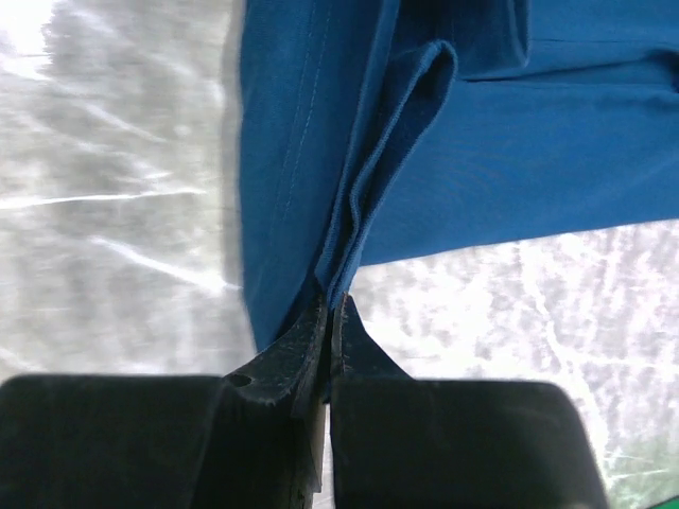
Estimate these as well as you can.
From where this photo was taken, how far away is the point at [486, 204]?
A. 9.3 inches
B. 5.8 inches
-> A
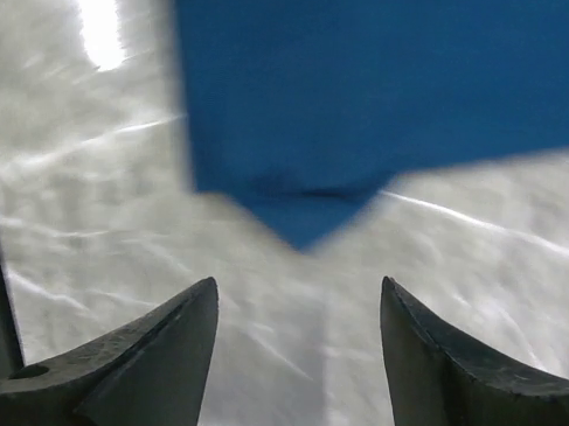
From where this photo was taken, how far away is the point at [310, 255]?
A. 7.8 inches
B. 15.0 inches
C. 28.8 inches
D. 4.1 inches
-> A
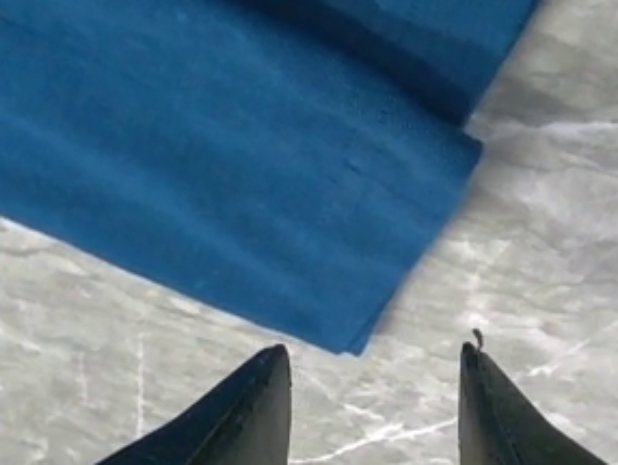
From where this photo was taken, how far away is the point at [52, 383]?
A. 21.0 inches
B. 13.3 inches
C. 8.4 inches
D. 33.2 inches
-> B
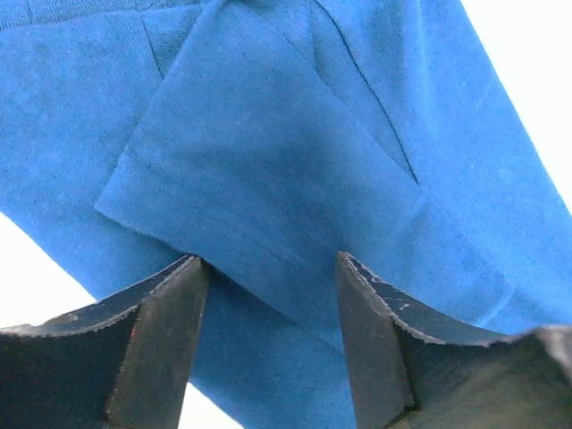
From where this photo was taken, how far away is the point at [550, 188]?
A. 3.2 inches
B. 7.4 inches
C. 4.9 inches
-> B
